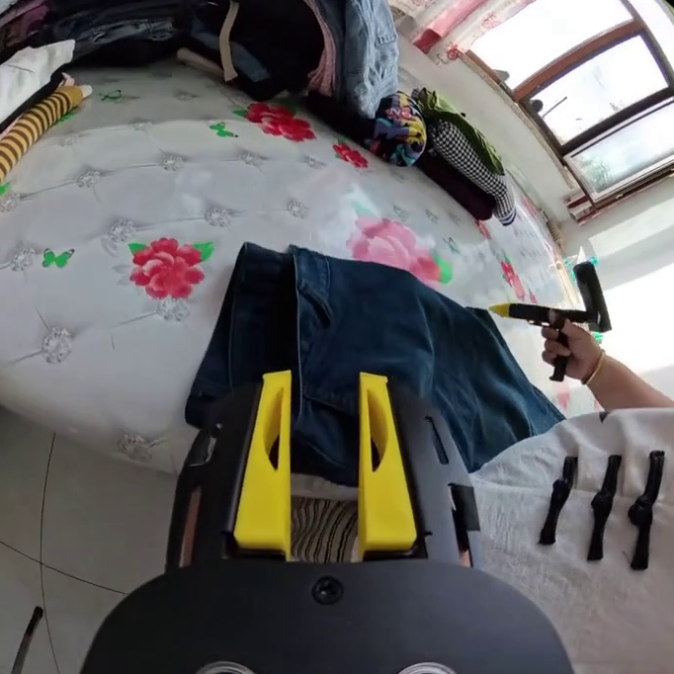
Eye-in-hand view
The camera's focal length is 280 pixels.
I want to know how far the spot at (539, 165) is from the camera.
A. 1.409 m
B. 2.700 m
A.
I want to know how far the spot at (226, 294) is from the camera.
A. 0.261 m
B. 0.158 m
A.
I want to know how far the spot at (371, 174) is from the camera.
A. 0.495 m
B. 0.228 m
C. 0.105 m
A.
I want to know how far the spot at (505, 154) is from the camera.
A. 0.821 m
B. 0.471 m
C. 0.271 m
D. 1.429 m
D.
